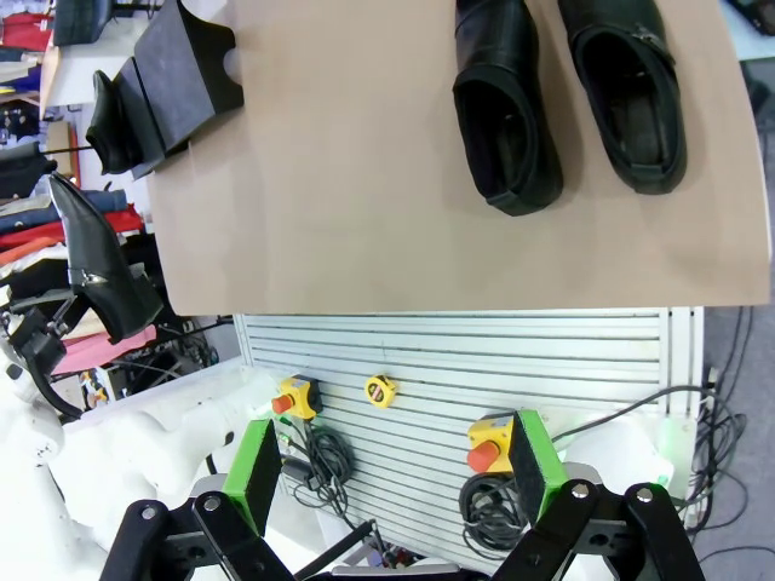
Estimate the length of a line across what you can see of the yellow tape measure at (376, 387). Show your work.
Actual span ≈ 6.2 cm
Opposite edges: (368, 379), (391, 402)
Apparent span = √((391 − 368)² + (402 − 379)²) = 33 px
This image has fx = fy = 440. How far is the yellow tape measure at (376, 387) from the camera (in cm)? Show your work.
Distance from the camera = focal length × actual span ÷ apparent span = 440 × 6.2 ÷ 33 = 82.7 cm
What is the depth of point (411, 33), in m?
0.453
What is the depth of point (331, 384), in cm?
92.7
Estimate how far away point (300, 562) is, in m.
1.046
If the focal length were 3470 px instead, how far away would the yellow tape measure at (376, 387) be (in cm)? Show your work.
Distance from the camera = focal length × actual span ÷ apparent span = 3470 × 6.2 ÷ 33 = 651.9 cm
